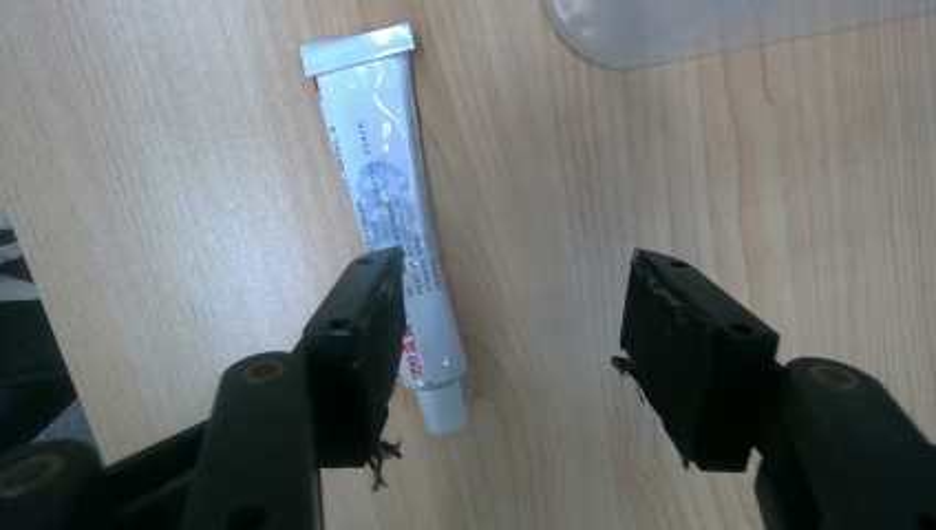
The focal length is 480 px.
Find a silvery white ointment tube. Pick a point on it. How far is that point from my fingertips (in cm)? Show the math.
Where the fingertips would meet: at (505, 292), depth ≈ 11.2 cm
Silvery white ointment tube: at (356, 67), depth ≈ 14.4 cm
Ahead = object depth - fingertip depth = 14.4 - 11.2 = 3.2 cm
Right of the fingertips ≈ -4.2 cm
Down from the fingertips ≈ -6.6 cm
Straight-line distance = √(ahead² + right² + down²) = √(3.2² + (-4.2)² + (-6.6)²) = 8.5 cm
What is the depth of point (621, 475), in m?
0.189
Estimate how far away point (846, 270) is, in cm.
19.2
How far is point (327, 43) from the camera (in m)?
0.143
